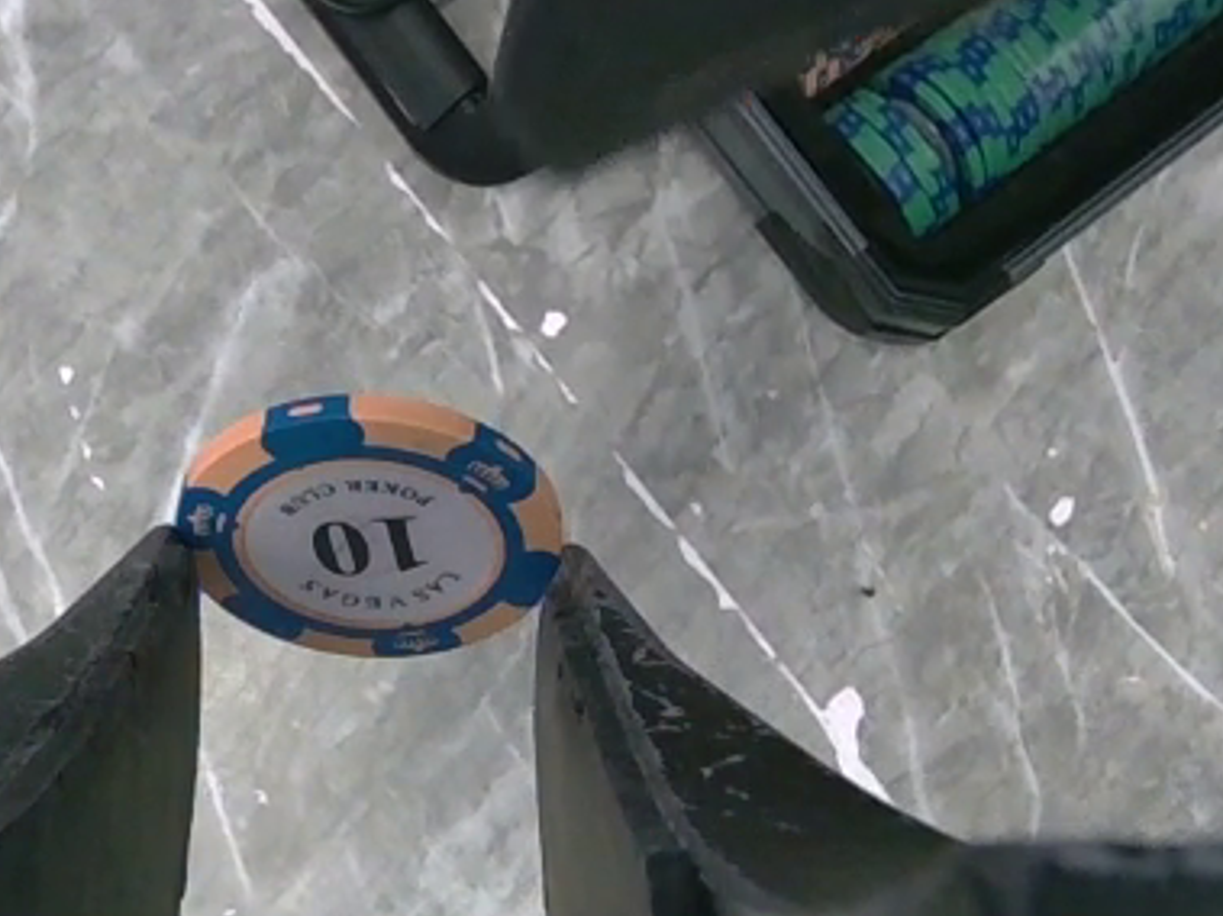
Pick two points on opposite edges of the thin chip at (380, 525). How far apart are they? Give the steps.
True size ≈ 3.9 cm
Edges: (175, 525), (563, 525)
Size in the image = 563 − 175 = 388 px
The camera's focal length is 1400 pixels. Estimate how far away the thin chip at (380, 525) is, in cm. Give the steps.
Depth = focal length × true size / size in the image = 1400 × 3.9 / 388 = 14.1 cm
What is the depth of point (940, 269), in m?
0.33
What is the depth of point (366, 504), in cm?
13.9
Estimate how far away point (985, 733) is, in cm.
35.8
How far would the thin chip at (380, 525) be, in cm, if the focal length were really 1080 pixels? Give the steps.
Depth = focal length × true size / size in the image = 1080 × 3.9 / 388 = 10.9 cm
